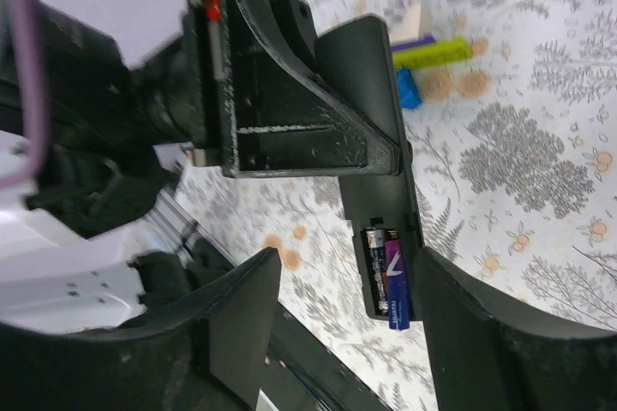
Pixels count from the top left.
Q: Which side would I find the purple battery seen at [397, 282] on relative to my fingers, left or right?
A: right
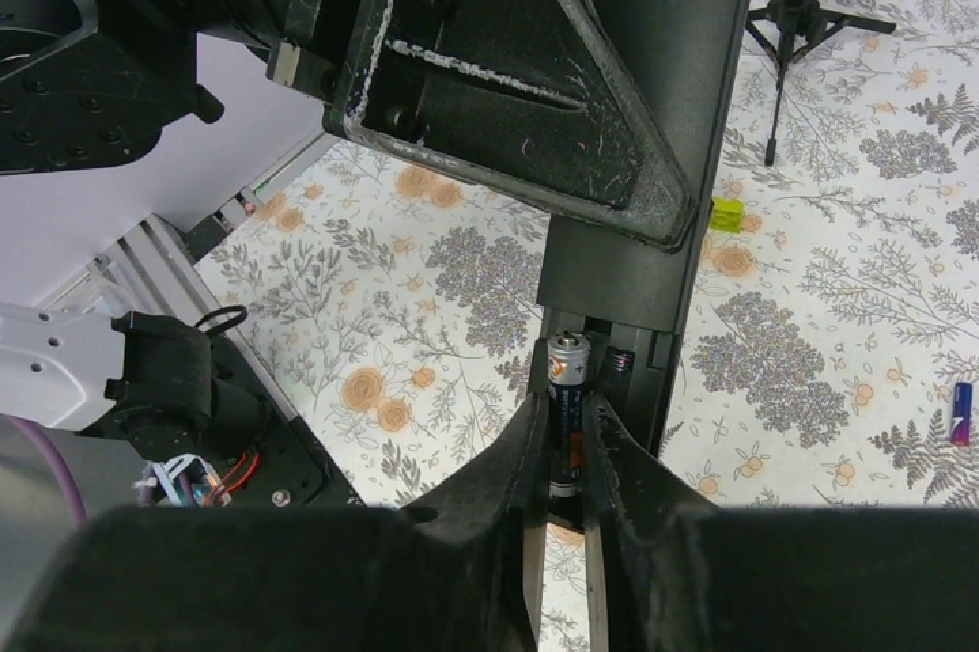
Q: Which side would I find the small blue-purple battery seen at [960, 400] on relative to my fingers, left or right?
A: right
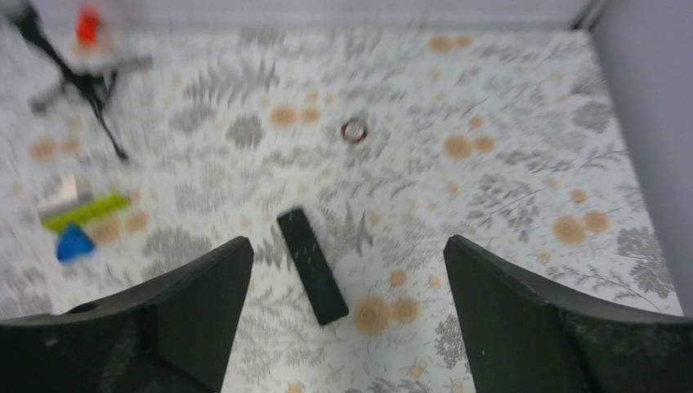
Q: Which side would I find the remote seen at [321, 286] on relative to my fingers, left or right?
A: left
